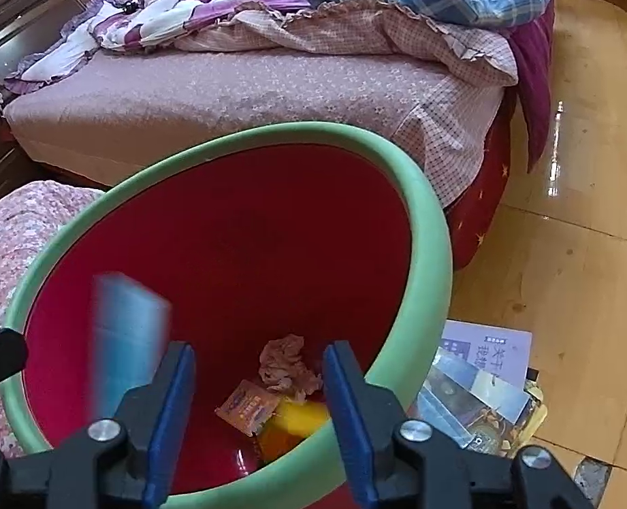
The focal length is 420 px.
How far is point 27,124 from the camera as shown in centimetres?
124.1

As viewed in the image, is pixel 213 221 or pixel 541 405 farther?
pixel 541 405

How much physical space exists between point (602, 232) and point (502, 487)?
3.158ft

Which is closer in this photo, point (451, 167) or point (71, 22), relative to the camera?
point (451, 167)

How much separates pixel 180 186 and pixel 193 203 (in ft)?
0.054

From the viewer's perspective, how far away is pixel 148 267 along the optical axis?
0.299 m

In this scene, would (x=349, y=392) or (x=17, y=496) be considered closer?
(x=17, y=496)

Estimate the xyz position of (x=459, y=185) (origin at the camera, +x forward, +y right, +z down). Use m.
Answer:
(0.526, 0.194, -0.089)

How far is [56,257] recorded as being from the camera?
23.7 cm

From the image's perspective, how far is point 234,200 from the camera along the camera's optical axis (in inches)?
11.72

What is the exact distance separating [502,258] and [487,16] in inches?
20.19

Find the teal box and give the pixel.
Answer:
(126, 346)

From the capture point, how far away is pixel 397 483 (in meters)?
0.069

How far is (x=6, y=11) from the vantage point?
1.434 meters

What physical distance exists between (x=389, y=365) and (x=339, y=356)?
3.1 centimetres

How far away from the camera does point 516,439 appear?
319mm

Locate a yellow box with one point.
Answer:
(299, 416)

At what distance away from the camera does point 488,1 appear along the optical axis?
46.9 cm

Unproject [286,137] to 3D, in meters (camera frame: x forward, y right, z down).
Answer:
(0.259, -0.016, -0.075)
